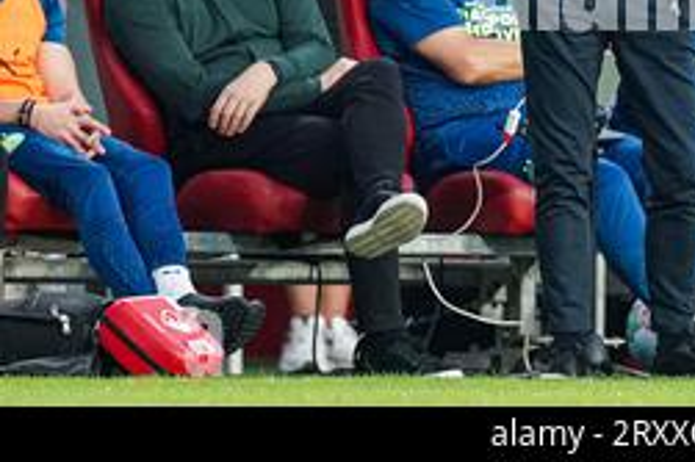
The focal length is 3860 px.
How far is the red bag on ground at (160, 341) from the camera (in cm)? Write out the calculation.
Edge pixels: (96, 336), (220, 340)
Real size ≈ 32.0 cm
Size in the image = sqrt((220 - 96)^2 + (340 - 336)^2) = 124 px
Distance = focal length * real size / size in the image = 3860 * 32.0 / 124 = 996.1 cm
